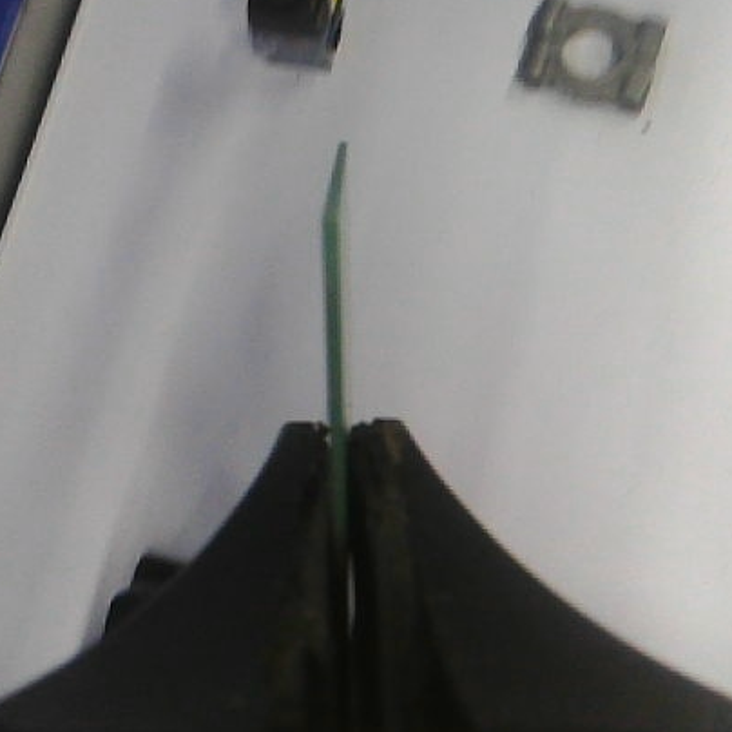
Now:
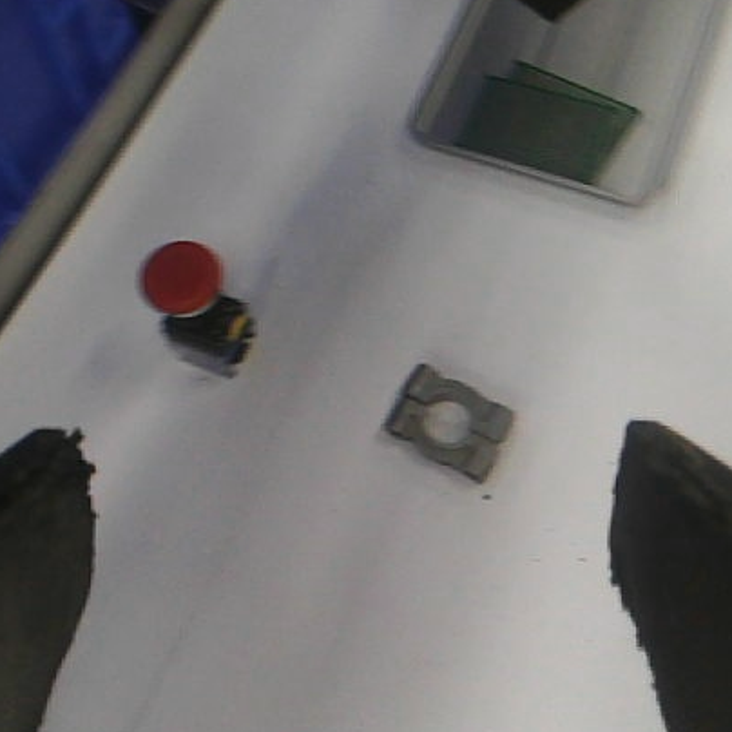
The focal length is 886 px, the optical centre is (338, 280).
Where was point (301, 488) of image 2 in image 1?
[439, 161]
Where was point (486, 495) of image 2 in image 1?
[645, 125]
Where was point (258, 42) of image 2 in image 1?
out of view
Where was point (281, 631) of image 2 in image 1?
[454, 303]
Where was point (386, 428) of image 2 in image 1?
[521, 78]
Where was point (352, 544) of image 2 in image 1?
[508, 205]
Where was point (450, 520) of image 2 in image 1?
[610, 159]
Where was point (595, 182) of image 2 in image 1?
out of view
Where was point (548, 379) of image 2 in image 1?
out of view
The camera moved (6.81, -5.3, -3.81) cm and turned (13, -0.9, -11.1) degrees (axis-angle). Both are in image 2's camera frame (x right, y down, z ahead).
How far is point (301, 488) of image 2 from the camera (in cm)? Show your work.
Same point in image 1: (439, 161)
Lens distortion: small
Corrected for the turn = (439, 161) rotated by (-13, 0.9, 11.1) degrees = (454, 385)
Parallax in x = 454 - 301 = 153 px
Pixels from centre = 454 - 338 = 116 px
Depth = (focal length * move right - pixels from centre * move ahead) / parallax = (886 * 6.81 - 116 * (-3.81)) / 153 = (6033.66 - (-441.96)) / 153 = 6475.62 / 153 = 42.3 cm
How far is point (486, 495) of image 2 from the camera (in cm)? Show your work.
Same point in image 1: (645, 125)
Lens distortion: small
Corrected for the turn = (645, 125) rotated by (-13, 0.9, 11.1) degrees = (663, 389)
Parallax in x = 663 - 486 = 177 px
Pixels from centre = 663 - 338 = 325 px
Depth = (focal length * move right - pixels from centre * move ahead) / parallax = (886 * 6.81 - 325 * (-3.81)) / 177 = (6033.66 - (-1238.25)) / 177 = 7271.91 / 177 = 41.1 cm
